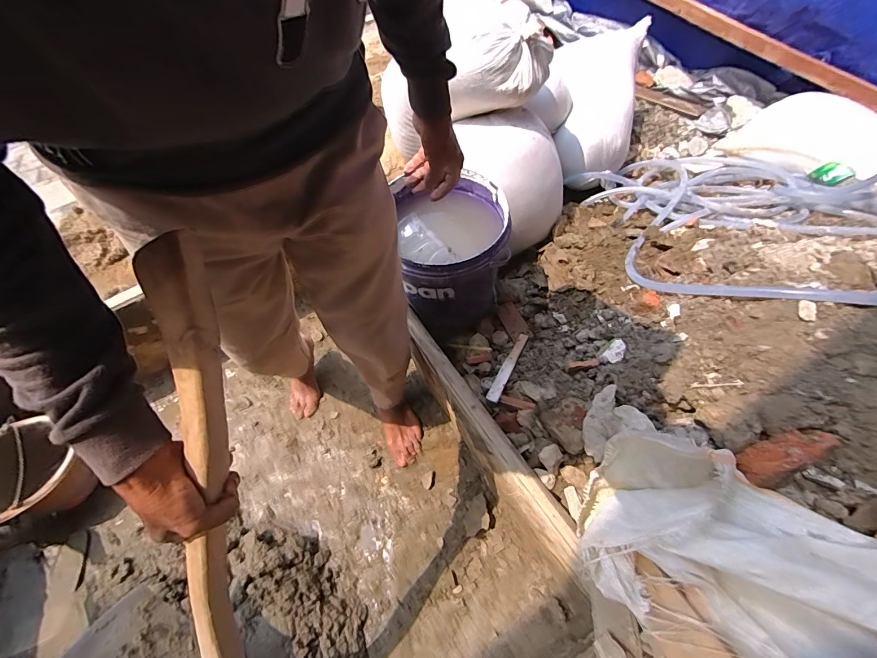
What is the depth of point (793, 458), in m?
0.48
